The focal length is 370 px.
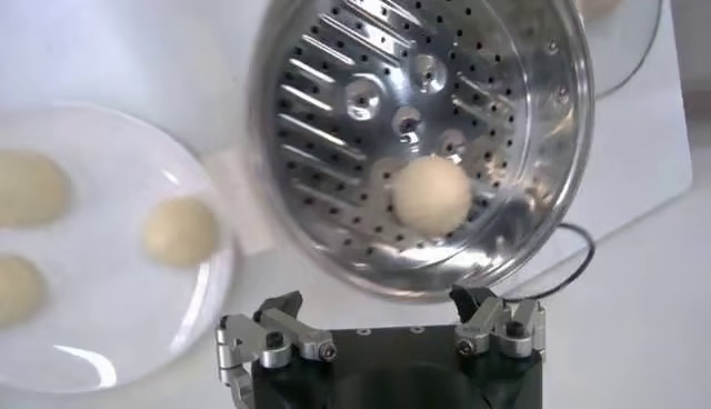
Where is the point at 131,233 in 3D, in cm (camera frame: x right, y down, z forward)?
(-26.7, 2.7, 42.8)

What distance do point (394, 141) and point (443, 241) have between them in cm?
11.3

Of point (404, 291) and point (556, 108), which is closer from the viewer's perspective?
point (404, 291)

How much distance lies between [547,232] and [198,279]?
396mm

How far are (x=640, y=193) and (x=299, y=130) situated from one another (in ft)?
2.179

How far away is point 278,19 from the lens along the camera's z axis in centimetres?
25.1

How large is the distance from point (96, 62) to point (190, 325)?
0.321 metres

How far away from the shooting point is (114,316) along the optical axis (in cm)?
43.7

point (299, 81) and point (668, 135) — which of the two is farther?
point (668, 135)

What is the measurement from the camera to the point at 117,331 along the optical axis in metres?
0.440

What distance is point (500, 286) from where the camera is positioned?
61.0cm

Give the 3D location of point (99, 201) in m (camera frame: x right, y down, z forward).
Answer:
(-0.295, -0.011, 0.414)

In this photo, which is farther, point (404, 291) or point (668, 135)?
point (668, 135)

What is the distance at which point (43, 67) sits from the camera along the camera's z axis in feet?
1.242

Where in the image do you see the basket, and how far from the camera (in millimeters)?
[334, 123], 332 millimeters

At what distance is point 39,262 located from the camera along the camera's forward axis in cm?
40.7

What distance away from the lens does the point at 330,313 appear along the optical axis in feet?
1.745

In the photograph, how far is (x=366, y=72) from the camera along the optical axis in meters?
0.331
